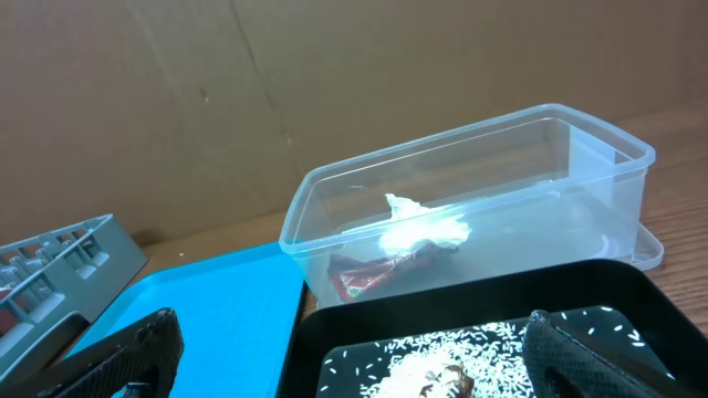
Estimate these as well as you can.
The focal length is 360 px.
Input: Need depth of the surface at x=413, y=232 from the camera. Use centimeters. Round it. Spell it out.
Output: Thirty centimetres.
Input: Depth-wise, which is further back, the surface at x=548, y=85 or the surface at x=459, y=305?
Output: The surface at x=548, y=85.
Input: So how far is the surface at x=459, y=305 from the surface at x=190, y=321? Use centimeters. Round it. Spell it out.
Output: Thirty-three centimetres.
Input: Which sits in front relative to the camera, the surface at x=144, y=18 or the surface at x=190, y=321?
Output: The surface at x=190, y=321.
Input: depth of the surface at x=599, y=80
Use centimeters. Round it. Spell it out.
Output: Fifty-four centimetres.
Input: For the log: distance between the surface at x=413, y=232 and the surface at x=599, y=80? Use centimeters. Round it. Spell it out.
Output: Forty-five centimetres.
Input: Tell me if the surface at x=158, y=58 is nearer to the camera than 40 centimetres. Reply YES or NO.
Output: NO.
